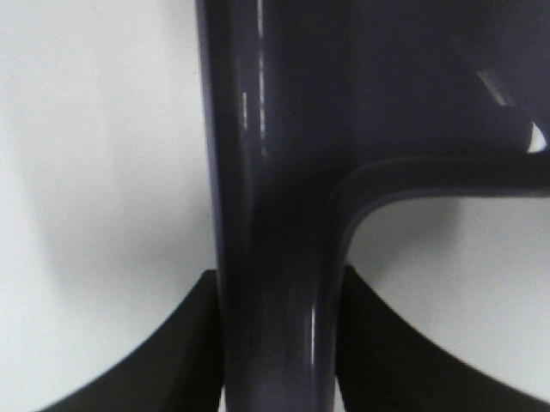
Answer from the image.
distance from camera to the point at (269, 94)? Around 11.7 cm.
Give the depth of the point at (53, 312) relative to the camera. Close to 14.3 cm.
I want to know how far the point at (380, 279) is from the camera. The point at (380, 279) sits about 12.8 cm away.
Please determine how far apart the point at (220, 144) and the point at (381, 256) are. Somewhere around 5.8 cm.
